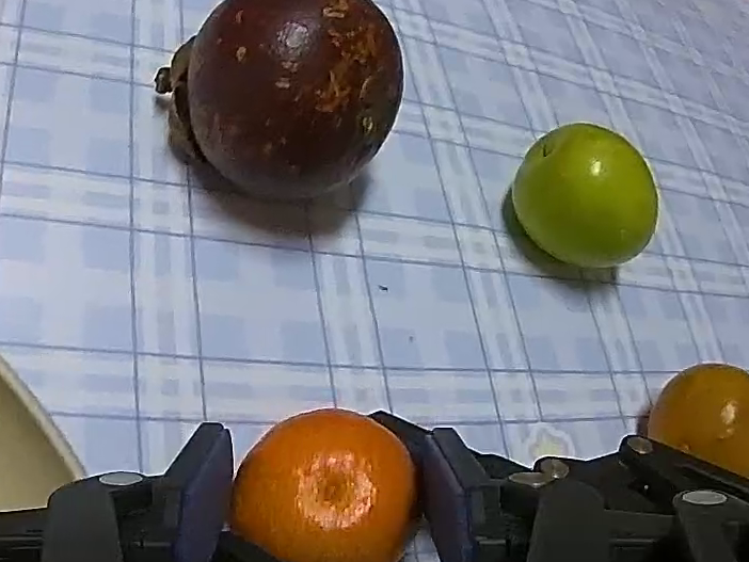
Given the small orange tangerine and the green fruit at (x=586, y=194), the object that is smaller in reality is the small orange tangerine.
Since the green fruit at (x=586, y=194) won't move, the small orange-brown fruit at (x=714, y=421) must go to the left in the image to meet it.
the green fruit at (x=586, y=194) is the destination; in depth from the camera, the small orange tangerine goes farther
The side of the image the green fruit at (x=586, y=194) must move toward to reach the small orange tangerine is the left.
The horizontal direction the dark purple fruit at (x=296, y=85) must move in the image to reach the green fruit at (x=586, y=194) is right.
